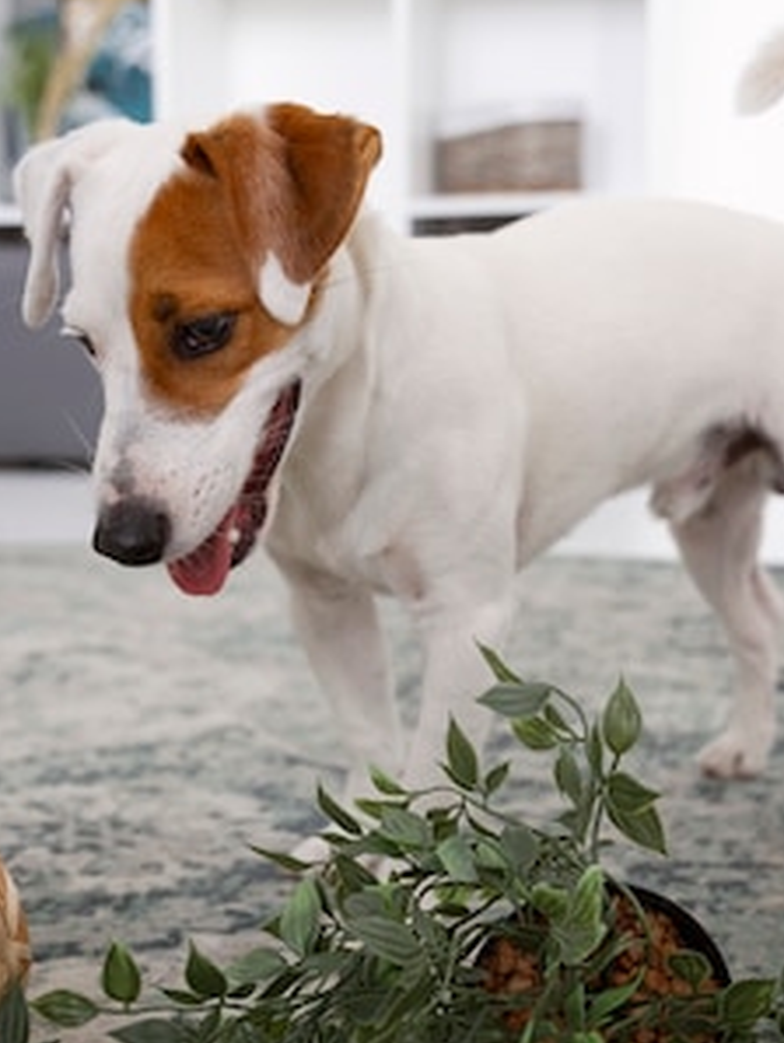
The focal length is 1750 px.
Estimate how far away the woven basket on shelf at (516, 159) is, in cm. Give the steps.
Endpoints: (430, 162), (584, 152)
Actual size ~ 36.0 cm
Size in the image = sqrt((584 - 430)**2 + (162 - 152)**2) = 154 px
Distance = focal length * actual size / size in the image = 1750 * 36.0 / 154 = 409.1 cm
